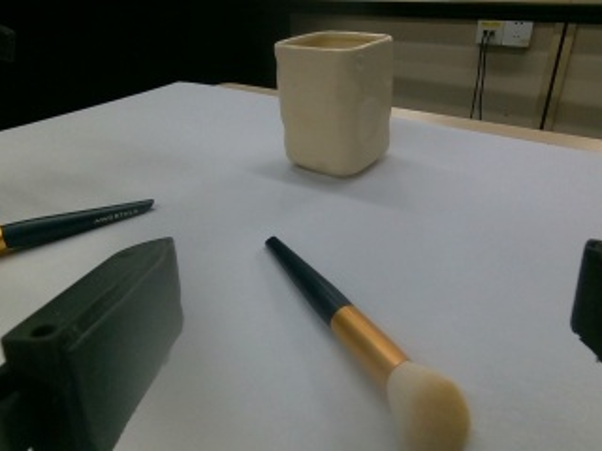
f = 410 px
Question: Give me the depth of the spot at pixel (185, 173).
(a) 27 inches
(b) 16 inches
Answer: (b) 16 inches

Question: Give me the depth of the spot at pixel (520, 361).
(a) 7 inches
(b) 4 inches
(c) 26 inches
(d) 14 inches
Answer: (a) 7 inches

Question: Give me the depth of the spot at pixel (469, 36).
(a) 52 inches
(b) 88 inches
Answer: (a) 52 inches

Question: Give me the depth of the spot at pixel (390, 149).
(a) 2 inches
(b) 16 inches
(c) 8 inches
(d) 4 inches
Answer: (b) 16 inches

